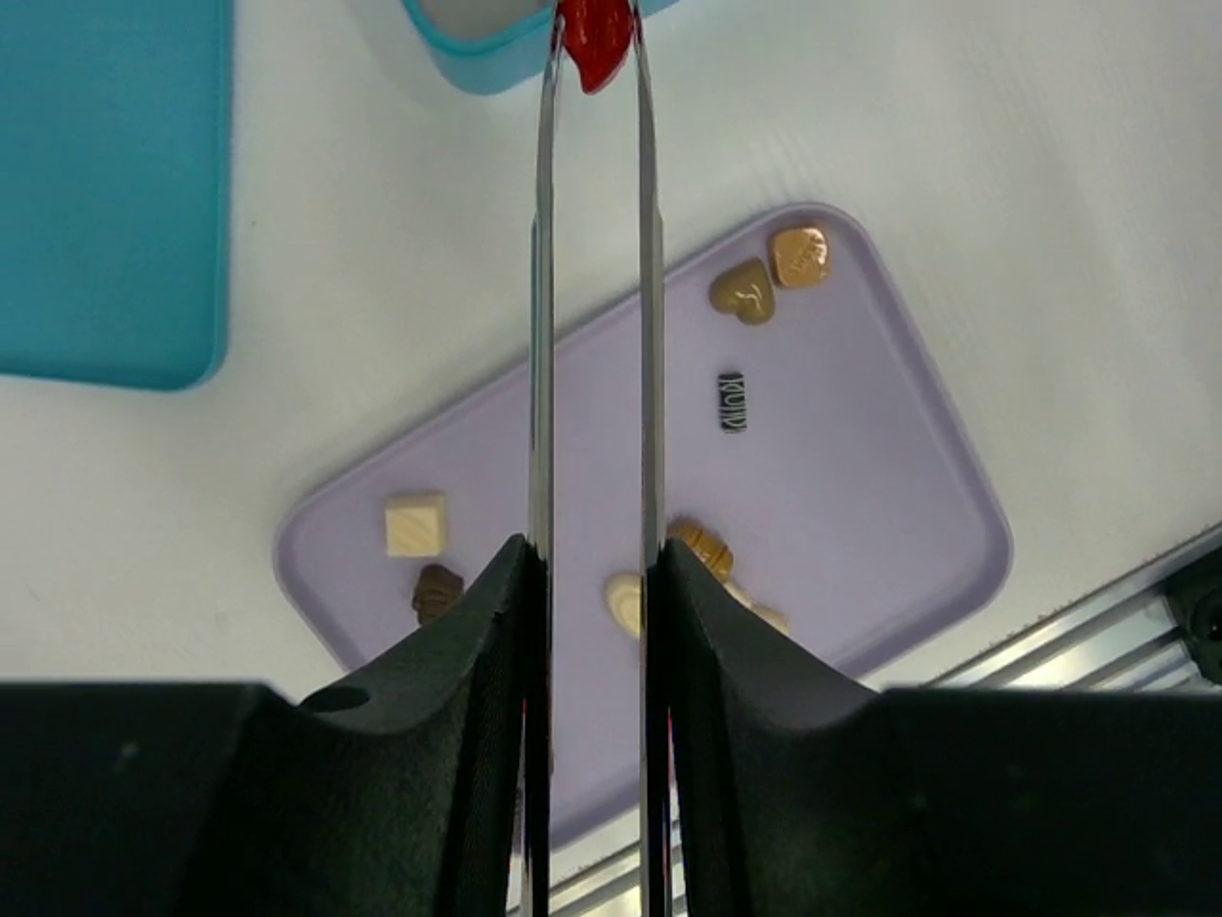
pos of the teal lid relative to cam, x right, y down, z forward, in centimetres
-20.0, -15.3, 30.0

